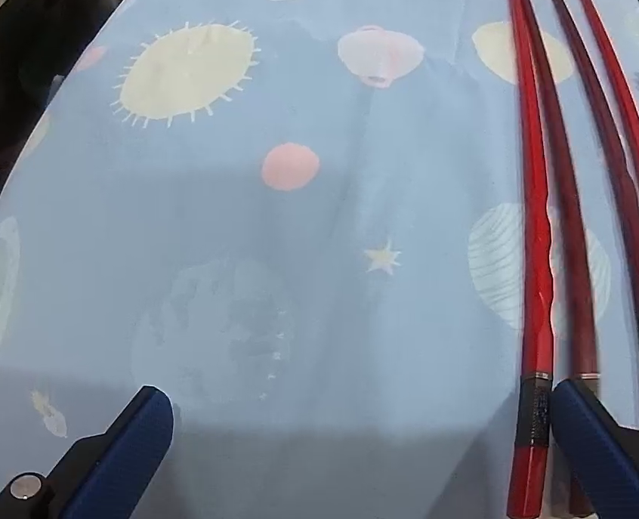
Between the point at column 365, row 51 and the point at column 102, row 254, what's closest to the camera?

The point at column 102, row 254.

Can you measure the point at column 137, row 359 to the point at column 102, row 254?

About 4.1 centimetres.

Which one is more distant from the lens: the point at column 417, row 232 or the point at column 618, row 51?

The point at column 618, row 51.

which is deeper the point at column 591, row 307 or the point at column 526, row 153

The point at column 526, row 153.

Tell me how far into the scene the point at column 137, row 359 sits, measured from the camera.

About 13.0 centimetres.

